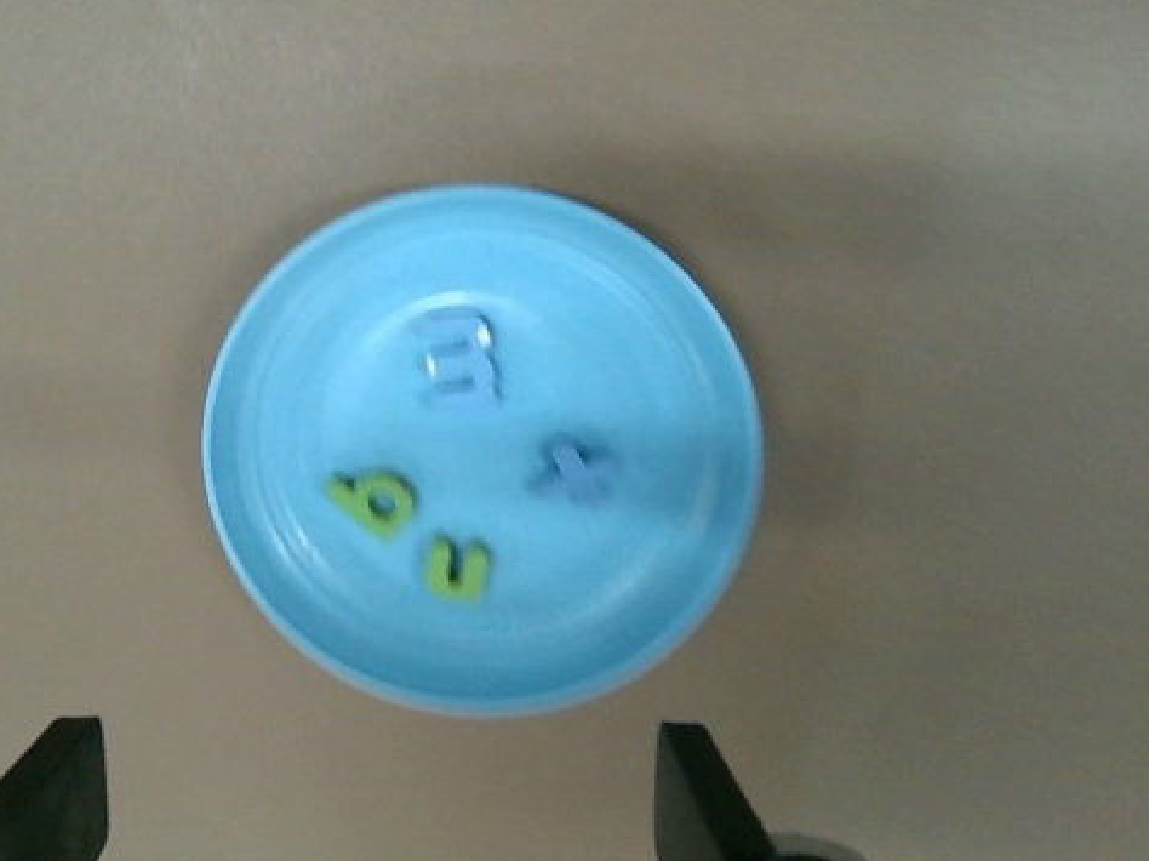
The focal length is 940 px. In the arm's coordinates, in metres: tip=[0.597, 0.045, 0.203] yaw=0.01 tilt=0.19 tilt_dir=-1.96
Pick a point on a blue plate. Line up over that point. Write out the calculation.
Blue plate: pixel (483, 420)
Going straight down, the gripper lands at: (450, 446)
Gap right in the image: about 0.012 m
Gap up in the image: about 0.010 m
Image right, in the arm's axes = (cos(yaw), sin(yaw)) = (cos(0.01), sin(0.01)) = (1.000, 0.010)
Image up, in the arm's axes = (-sin(yaw), cos(yaw)) = (-0.010, 1.000)
Move = gap right * image right + gap up * image up = 0.012 * (1.000, 0.010) + 0.010 * (-0.010, 1.000) = (0.012, 0.010) m
Target = tip + move = (0.597, 0.045) + (0.012, 0.010) = (0.609, 0.055) m
Distance to move = sqrt(0.012^2 + 0.010^2) = 0.016 m
Lined up before the move (within 0.02 m)? 0.016 < 0.02, so yes
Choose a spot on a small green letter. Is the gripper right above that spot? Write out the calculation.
Small green letter: pixel (379, 500)
Going straight down, the gripper lands at: (450, 446)
Gap right in the image: about -0.028 m
Gap up in the image: about -0.023 m
Image right, in the arm's axes = (cos(yaw), sin(yaw)) = (cos(0.01), sin(0.01)) = (1.000, 0.010)
Image up, in the arm's axes = (-sin(yaw), cos(yaw)) = (-0.010, 1.000)
Move = gap right * image right + gap up * image up = -0.028 * (1.000, 0.010) + (-0.023) * (-0.010, 1.000) = (-0.028, -0.023) m
Target = tip + move = (0.597, 0.045) + (-0.028, -0.023) = (0.569, 0.022) m
Distance to move = sqrt((-0.028)^2 + (-0.023)^2) = 0.036 m
Lined up (within 0.02 m)? 0.036 >= 0.02, so no
